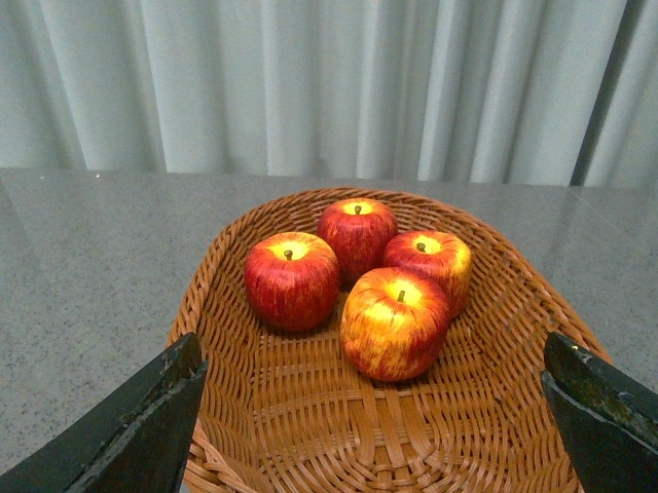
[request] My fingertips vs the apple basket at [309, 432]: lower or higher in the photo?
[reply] higher
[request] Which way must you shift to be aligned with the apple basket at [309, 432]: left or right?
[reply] left
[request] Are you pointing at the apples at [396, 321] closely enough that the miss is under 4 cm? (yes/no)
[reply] no
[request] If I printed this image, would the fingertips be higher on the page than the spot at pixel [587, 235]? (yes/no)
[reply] no
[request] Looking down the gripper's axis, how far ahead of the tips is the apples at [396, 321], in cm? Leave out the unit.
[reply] 11.2
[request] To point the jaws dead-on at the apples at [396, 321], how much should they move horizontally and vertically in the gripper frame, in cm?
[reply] right: 3.1; down: 8.7
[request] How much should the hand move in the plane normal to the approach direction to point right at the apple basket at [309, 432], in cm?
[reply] left: 2.0; down: 14.1
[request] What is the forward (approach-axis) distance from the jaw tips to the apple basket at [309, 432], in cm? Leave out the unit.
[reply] 7.6
